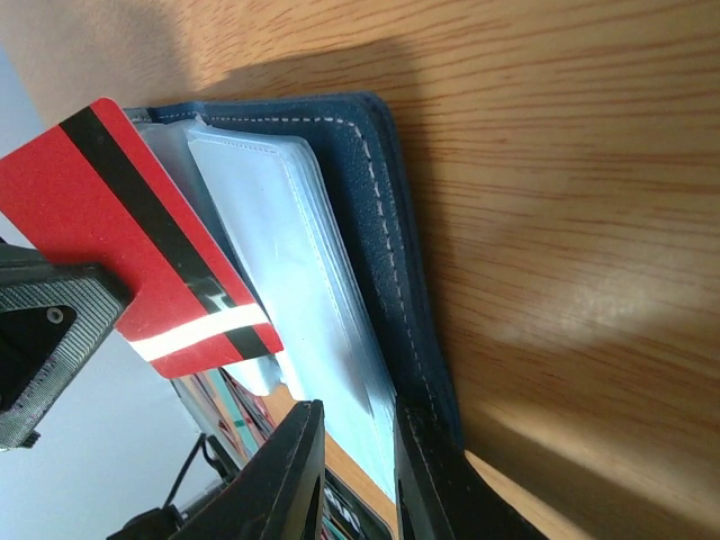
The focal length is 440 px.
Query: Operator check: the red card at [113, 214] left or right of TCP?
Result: Left.
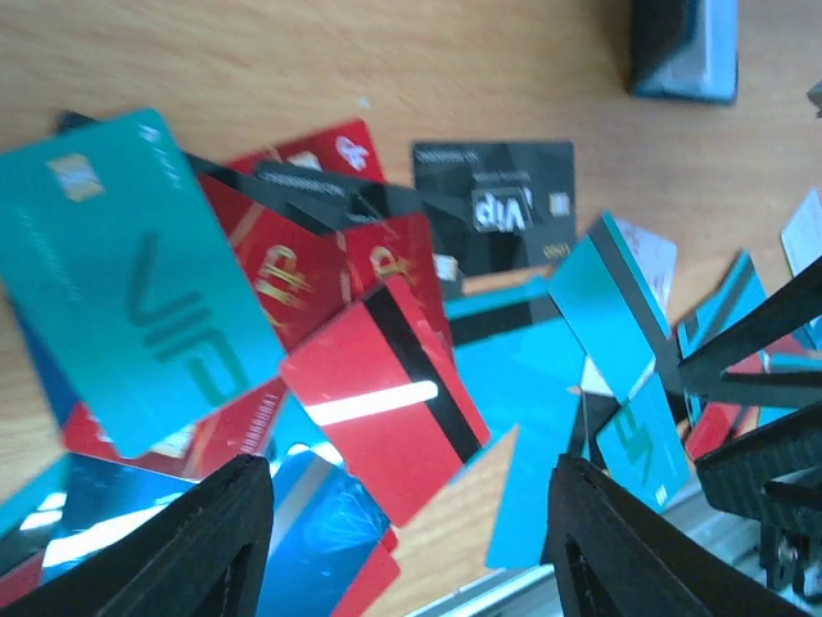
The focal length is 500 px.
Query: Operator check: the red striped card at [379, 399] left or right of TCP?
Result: Left.
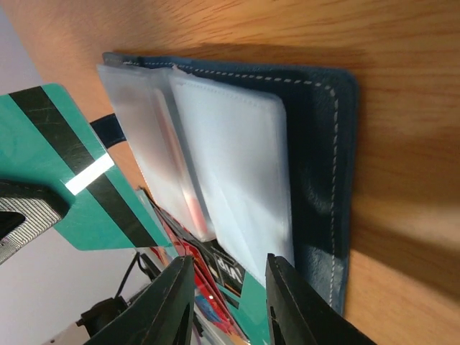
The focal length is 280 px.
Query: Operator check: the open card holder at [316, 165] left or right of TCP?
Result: Right.
